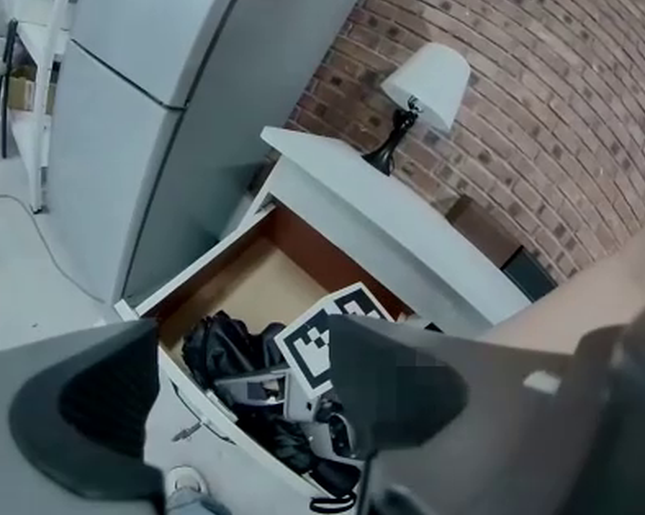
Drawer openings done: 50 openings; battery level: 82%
> How far is it from the drawer at (223, 275) over to the tall grey cabinet at (210, 0)?
44.8 cm.
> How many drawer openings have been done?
50 drawer openings have been done.
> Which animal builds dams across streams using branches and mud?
Beavers build dams across streams using branches and mud.
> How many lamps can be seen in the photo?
There is one lamp.
> What's the depth to the spot at (220, 349)?
28.7 cm.
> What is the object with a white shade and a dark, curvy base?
A table lamp
> What's the depth of the drawer at (223, 275) in this frame?
42.1 cm.
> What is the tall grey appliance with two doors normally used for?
It is normally used to keep food and drinks cold.
